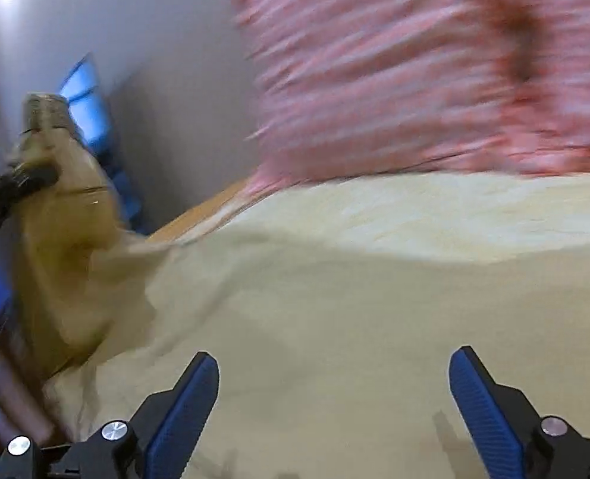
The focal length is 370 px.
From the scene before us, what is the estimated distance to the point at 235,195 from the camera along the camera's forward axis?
2.331ft

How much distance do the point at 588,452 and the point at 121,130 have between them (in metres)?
1.315

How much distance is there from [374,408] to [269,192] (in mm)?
508

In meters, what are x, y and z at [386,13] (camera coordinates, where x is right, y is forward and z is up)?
(0.115, 0.425, 0.312)

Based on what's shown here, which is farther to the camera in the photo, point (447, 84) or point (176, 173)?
point (176, 173)

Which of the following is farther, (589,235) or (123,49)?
(123,49)

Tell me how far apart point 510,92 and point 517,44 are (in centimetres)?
9.9

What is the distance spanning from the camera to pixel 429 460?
13.2 centimetres

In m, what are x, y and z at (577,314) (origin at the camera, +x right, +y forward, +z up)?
(0.161, 0.162, -0.041)

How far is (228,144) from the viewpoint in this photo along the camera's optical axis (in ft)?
2.820

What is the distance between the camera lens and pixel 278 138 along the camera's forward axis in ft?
1.925

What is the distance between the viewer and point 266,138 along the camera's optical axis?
60.9cm

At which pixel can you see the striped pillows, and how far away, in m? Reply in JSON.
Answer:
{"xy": [395, 50], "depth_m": 0.430}

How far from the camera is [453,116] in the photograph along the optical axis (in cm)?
40.6

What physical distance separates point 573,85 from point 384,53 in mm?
249

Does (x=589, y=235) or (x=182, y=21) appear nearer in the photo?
(x=589, y=235)

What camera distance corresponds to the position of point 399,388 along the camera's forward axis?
0.578ft

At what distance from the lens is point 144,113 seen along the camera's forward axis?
1.002 meters
